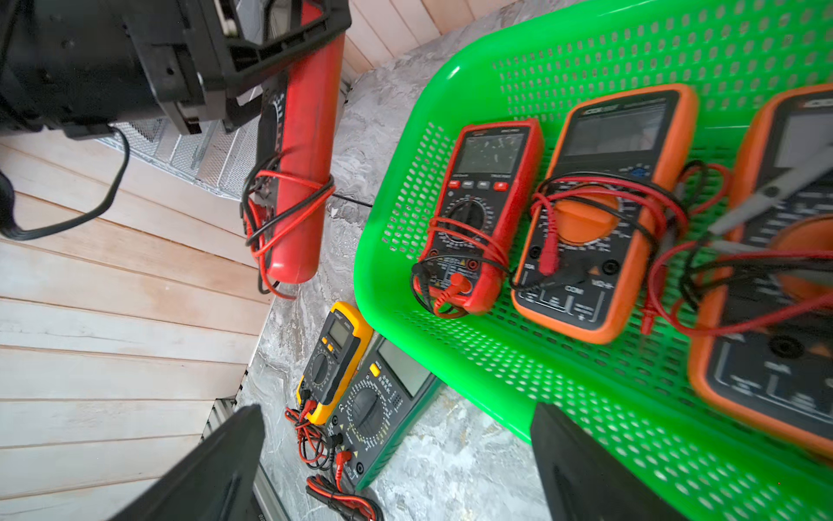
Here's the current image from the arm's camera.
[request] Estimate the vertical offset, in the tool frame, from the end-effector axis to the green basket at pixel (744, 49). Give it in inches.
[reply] 4.5 in up.
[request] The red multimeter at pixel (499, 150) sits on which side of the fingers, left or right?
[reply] Right.
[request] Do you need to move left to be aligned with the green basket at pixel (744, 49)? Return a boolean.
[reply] False
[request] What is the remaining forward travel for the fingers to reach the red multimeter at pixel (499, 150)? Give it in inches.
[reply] About 8.7 in.
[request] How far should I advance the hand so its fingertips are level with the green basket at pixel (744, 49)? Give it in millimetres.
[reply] About 147 mm.
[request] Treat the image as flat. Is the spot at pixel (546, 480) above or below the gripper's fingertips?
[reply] Below.
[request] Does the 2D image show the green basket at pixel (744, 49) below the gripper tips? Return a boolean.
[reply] False.
